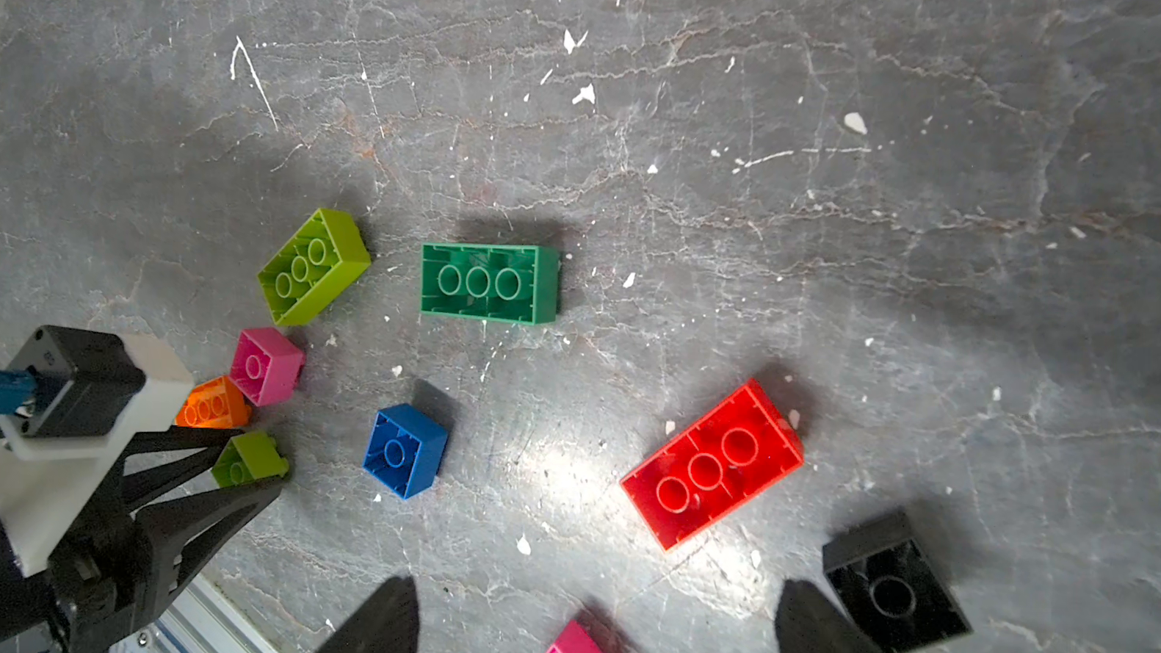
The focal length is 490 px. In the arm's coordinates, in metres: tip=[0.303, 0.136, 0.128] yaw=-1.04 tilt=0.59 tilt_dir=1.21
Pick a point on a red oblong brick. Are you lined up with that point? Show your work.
Red oblong brick: at (711, 465)
Where the gripper would land: (712, 457)
Offset right in the picture ≈ -0.001 m
Offset up in the picture ≈ -0.003 m
Picture right, in the arm's axes = (cos(yaw), sin(yaw)) = (cos(-1.04), sin(-1.04)) = (0.506, -0.862)
Picture up, in the arm's axes = (-sin(yaw), cos(yaw)) = (0.862, 0.506)
Move = offset right · picture right + offset up · picture up = -0.001 · (0.506, -0.862) + (-0.003) · (0.862, 0.506) = (-0.003, -0.001) m
New position = tip + move = (0.303, 0.136) + (-0.003, -0.001) = (0.300, 0.135) m
Length of the move = √((-0.003)² + (-0.001)²) = 0.003 m
Lined up (within 0.02 m)? 0.003 < 0.02, so yes
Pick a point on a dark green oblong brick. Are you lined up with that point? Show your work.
Dark green oblong brick: at (490, 280)
Where the gripper would land: (712, 457)
Offset right in the picture ≈ -0.100 m
Offset up in the picture ≈ 0.065 m
Picture right, in the arm's axes = (cos(yaw), sin(yaw)) = (cos(-1.04), sin(-1.04)) = (0.506, -0.862)
Picture up, in the arm's axes = (-sin(yaw), cos(yaw)) = (0.862, 0.506)
Move = offset right · picture right + offset up · picture up = -0.100 · (0.506, -0.862) + 0.065 · (0.862, 0.506) = (0.005, 0.119) m
New position = tip + move = (0.303, 0.136) + (0.005, 0.119) = (0.308, 0.255) m
Length of the move = √(0.005² + 0.119²) = 0.119 m
Lined up (within 0.02 m)? 0.119 ≥ 0.02, so no
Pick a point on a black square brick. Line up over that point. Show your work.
Black square brick: at (897, 595)
Where the gripper would land: (712, 457)
Offset right in the picture ≈ 0.063 m
Offset up in the picture ≈ -0.037 m
Picture right, in the arm's axes = (cos(yaw), sin(yaw)) = (cos(-1.04), sin(-1.04)) = (0.506, -0.862)
Picture up, in the arm's axes = (-sin(yaw), cos(yaw)) = (0.862, 0.506)
Move = offset right · picture right + offset up · picture up = 0.063 · (0.506, -0.862) + (-0.037) · (0.862, 0.506) = (0.000, -0.073) m
New position = tip + move = (0.303, 0.136) + (0.000, -0.073) = (0.303, 0.063) m
Length of the move = √(0.000² + (-0.073)²) = 0.073 m
Lined up before moving (within 0.02 m)? 0.073 ≥ 0.02, so no
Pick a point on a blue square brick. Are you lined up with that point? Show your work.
Blue square brick: at (404, 449)
Where the gripper would land: (712, 457)
Offset right in the picture ≈ -0.156 m
Offset up in the picture ≈ -0.014 m
Picture right, in the arm's axes = (cos(yaw), sin(yaw)) = (cos(-1.04), sin(-1.04)) = (0.506, -0.862)
Picture up, in the arm's axes = (-sin(yaw), cos(yaw)) = (0.862, 0.506)
Move = offset right · picture right + offset up · picture up = -0.156 · (0.506, -0.862) + (-0.014) · (0.862, 0.506) = (-0.091, 0.127) m
New position = tip + move = (0.303, 0.136) + (-0.091, 0.127) = (0.212, 0.263) m
Length of the move = √((-0.091)² + 0.127²) = 0.156 m
Lined up (within 0.02 m)? 0.156 ≥ 0.02, so no
